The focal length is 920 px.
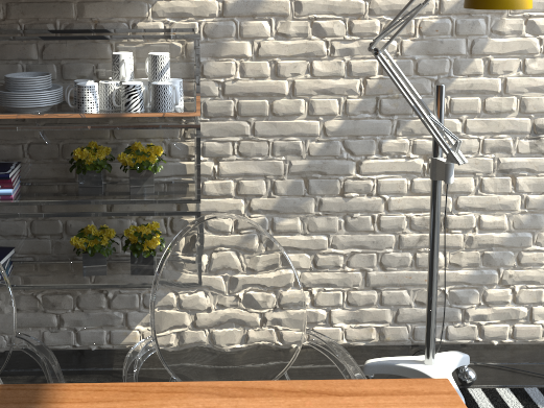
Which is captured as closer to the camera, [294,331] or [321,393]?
[321,393]

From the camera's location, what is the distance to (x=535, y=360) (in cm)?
380

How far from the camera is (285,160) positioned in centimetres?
364

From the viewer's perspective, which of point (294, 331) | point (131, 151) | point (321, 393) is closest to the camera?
point (321, 393)

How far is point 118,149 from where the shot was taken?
3525 mm

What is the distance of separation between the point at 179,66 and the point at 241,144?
1.29 ft

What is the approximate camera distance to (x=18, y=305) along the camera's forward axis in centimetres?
367

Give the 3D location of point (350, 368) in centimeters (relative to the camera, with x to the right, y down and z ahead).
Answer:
(17, 36, 211)

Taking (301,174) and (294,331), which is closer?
(294,331)

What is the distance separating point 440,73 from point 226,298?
1721 millimetres

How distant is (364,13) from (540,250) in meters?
1.20

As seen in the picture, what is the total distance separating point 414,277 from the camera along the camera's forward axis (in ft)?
12.5

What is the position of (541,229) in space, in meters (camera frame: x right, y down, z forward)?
(1.06, 0.09, 3.82)

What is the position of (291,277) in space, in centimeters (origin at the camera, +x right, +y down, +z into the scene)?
(5, 17, 227)

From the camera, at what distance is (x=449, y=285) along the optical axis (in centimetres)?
385

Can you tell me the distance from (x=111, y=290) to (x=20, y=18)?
3.73 ft

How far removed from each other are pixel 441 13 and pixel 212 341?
1853 mm

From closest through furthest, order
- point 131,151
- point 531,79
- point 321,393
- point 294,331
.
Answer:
point 321,393 < point 294,331 < point 131,151 < point 531,79

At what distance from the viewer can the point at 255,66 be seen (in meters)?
3.52

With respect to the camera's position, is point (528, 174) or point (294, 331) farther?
point (528, 174)

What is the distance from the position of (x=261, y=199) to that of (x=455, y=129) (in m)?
0.80

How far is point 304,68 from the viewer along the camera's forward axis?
11.6 ft

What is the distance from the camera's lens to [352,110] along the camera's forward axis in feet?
11.8
